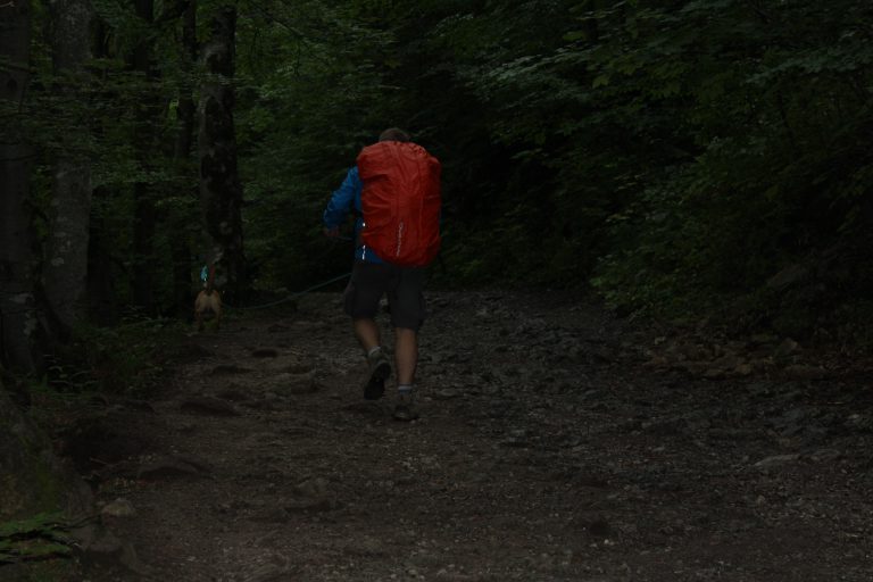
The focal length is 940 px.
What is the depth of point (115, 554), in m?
3.871
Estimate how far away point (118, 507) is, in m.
4.797
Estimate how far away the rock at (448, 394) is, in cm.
889.1
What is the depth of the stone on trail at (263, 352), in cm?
1125.4
